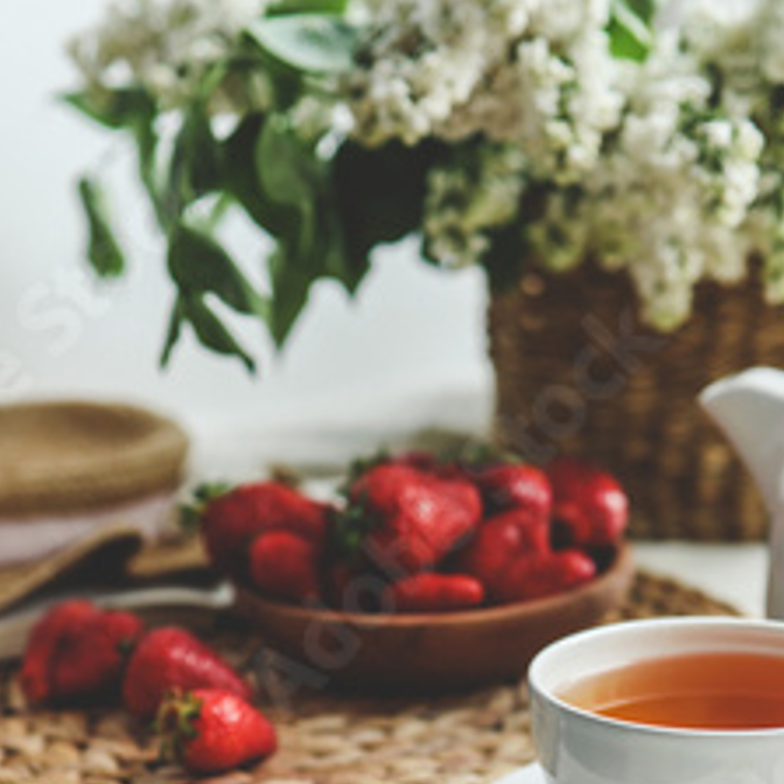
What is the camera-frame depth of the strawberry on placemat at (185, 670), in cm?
81.5
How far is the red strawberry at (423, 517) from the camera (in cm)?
82.9
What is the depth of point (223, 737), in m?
0.746
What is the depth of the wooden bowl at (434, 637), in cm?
83.1
